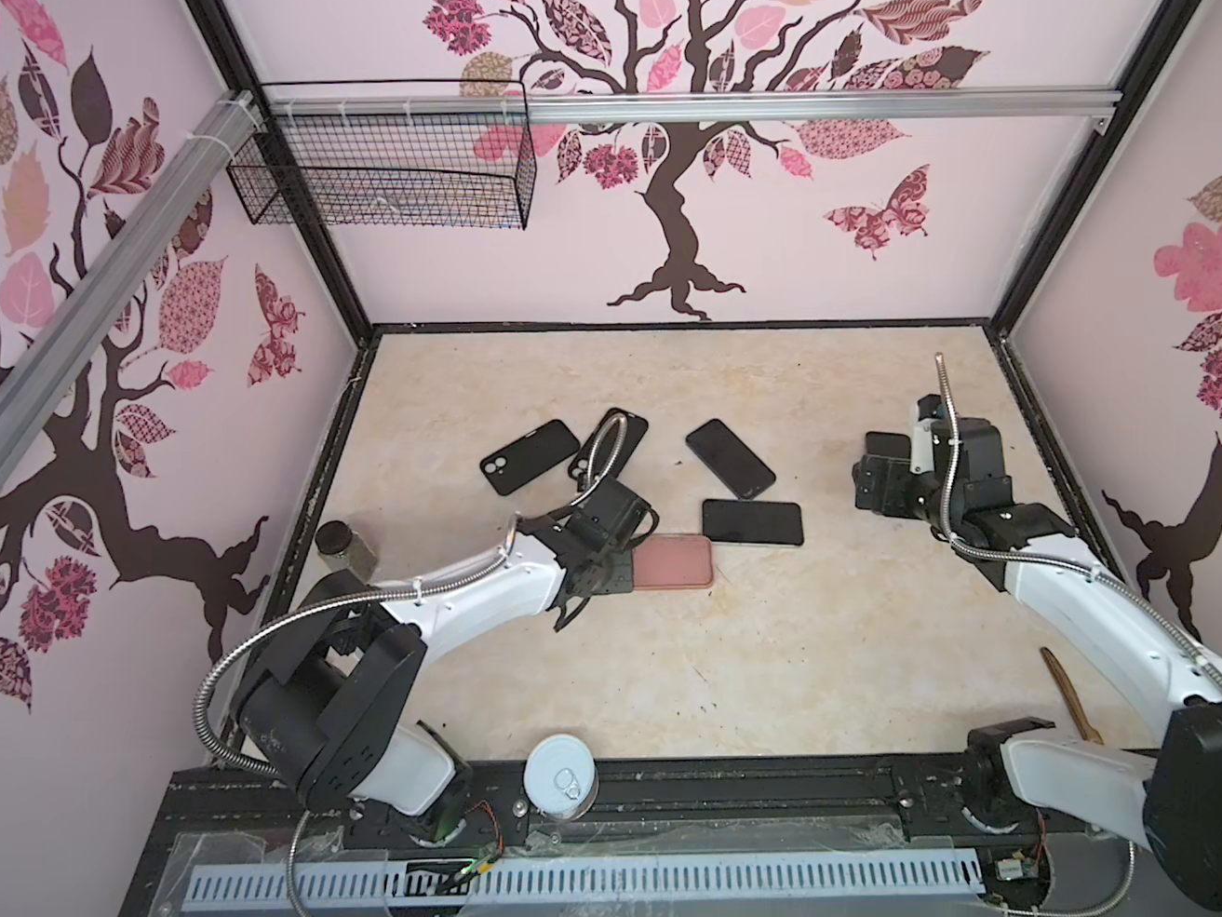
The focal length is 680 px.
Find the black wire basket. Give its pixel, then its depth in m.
(463, 171), 0.821 m
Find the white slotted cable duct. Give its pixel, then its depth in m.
(951, 872), 0.719 m
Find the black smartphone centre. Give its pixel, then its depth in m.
(714, 442), 1.082 m
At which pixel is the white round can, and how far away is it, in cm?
(560, 776), 72.2 cm
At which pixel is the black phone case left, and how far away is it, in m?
(518, 462), 1.051 m
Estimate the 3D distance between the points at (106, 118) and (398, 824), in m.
0.787
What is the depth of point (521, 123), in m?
0.929
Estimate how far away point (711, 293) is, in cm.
124.0
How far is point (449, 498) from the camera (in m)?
1.010
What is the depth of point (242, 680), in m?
0.455
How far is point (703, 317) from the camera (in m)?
1.269
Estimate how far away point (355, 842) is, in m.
0.726
